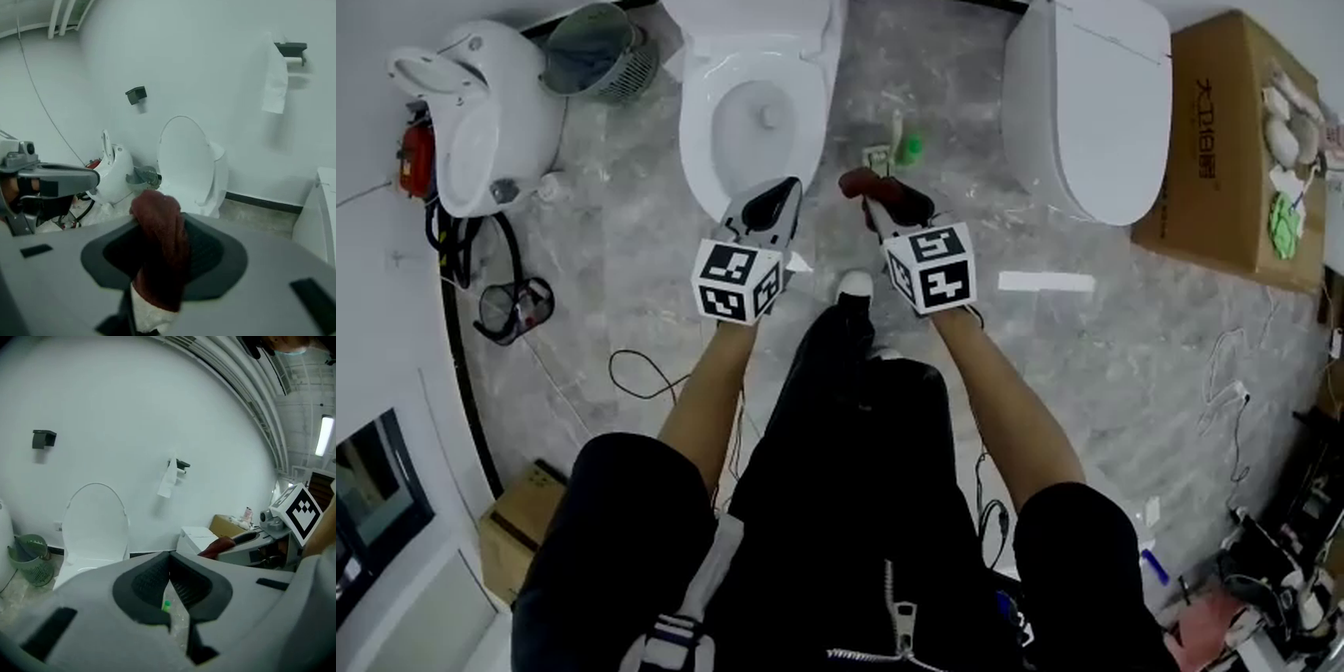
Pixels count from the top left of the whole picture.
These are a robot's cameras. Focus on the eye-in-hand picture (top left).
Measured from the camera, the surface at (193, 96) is 28.6 inches away.
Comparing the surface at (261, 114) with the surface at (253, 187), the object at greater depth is the surface at (253, 187).
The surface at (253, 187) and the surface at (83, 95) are 95.9 inches apart.
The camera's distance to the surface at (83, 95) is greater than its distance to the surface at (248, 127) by 29.2 inches.
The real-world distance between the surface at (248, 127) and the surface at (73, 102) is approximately 85.2 inches.
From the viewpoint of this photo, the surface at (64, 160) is 54.9 inches away.
